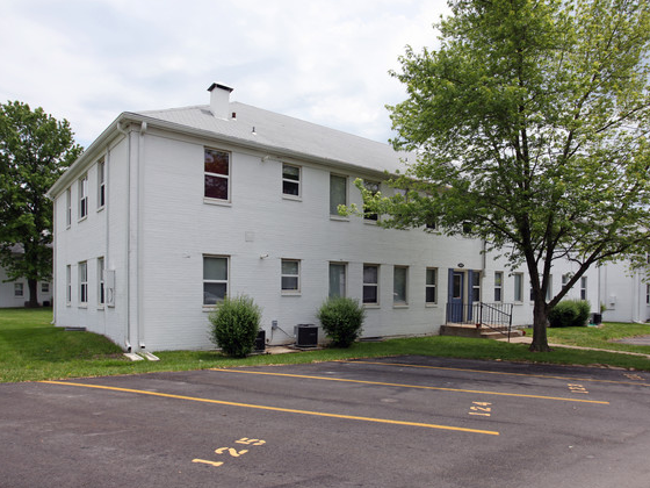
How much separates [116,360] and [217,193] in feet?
18.5

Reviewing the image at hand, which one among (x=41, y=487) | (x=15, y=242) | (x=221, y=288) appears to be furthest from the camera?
(x=15, y=242)

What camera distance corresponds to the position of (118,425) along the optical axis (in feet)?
20.7

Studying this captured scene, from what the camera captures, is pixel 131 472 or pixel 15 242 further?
pixel 15 242

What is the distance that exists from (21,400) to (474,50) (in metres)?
13.1

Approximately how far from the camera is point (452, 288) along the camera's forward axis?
2170 cm

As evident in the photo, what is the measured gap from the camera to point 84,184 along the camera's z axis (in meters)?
19.0

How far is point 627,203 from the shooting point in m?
12.1

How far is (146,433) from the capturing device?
19.6ft

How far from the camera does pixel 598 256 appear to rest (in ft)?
53.0

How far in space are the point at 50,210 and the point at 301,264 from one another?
1284 inches

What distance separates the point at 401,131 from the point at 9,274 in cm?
3655

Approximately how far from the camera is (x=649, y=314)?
3543 centimetres

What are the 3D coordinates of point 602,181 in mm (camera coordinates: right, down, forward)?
(6827, -1523, 11873)

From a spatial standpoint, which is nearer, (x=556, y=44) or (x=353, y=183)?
(x=556, y=44)

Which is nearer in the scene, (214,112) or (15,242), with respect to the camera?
(214,112)

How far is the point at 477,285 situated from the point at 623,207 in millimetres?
11355

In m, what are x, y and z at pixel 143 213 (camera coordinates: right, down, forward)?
(-5.00, -0.85, 13.65)

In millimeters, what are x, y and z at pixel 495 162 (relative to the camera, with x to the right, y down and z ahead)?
(5101, -2451, 14579)

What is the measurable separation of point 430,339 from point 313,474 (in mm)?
14878

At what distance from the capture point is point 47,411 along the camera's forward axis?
7.01 meters

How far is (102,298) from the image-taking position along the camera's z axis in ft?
53.9

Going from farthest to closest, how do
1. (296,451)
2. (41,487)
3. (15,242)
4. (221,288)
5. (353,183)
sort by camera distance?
(15,242) → (353,183) → (221,288) → (296,451) → (41,487)
